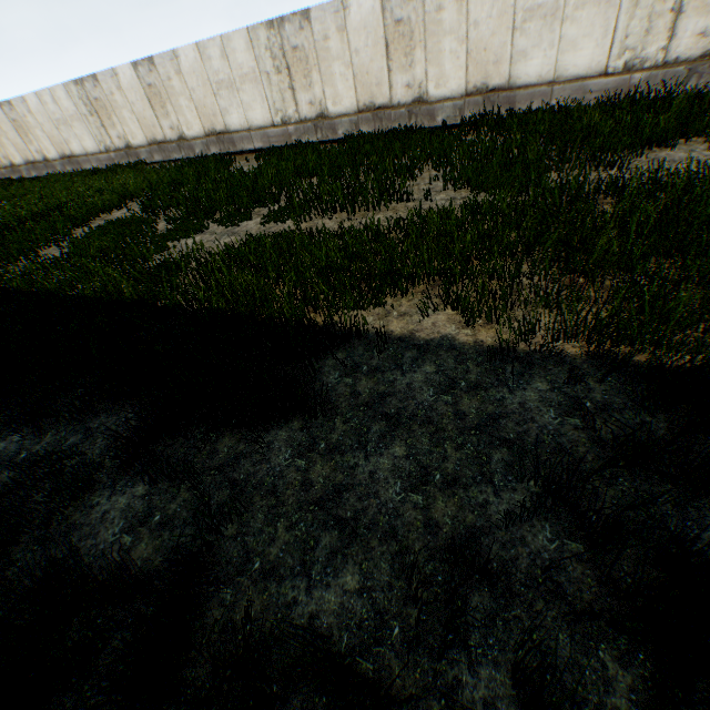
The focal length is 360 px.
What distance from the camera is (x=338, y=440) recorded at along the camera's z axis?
3088 mm

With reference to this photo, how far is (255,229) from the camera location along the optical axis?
7.73 m

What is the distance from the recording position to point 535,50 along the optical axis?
387 inches

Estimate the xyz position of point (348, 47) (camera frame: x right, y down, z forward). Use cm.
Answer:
(-20, -992, 1144)

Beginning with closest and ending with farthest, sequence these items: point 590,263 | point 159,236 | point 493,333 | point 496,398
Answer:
1. point 496,398
2. point 493,333
3. point 590,263
4. point 159,236

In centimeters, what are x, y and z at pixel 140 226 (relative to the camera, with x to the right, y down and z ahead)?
(-538, -321, 890)

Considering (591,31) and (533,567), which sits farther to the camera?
(591,31)

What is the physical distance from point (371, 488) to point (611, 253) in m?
3.91

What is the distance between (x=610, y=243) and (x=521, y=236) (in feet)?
3.47

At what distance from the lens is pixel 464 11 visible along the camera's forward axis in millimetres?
9875

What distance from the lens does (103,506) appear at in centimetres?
300

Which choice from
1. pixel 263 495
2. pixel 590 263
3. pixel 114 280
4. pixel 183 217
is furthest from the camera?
pixel 183 217

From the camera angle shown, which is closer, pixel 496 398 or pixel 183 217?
pixel 496 398

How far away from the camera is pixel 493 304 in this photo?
151 inches

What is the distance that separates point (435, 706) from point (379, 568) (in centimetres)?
68

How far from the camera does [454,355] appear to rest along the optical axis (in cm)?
364

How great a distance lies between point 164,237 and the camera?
7988mm

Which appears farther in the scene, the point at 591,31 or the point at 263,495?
the point at 591,31

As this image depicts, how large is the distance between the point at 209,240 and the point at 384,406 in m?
6.35

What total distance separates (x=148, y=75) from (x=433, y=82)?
473 inches

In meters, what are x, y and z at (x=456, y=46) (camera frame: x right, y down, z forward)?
(2.98, -9.06, 10.41)

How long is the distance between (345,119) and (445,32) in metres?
3.98

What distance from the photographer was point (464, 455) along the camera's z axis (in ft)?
9.10
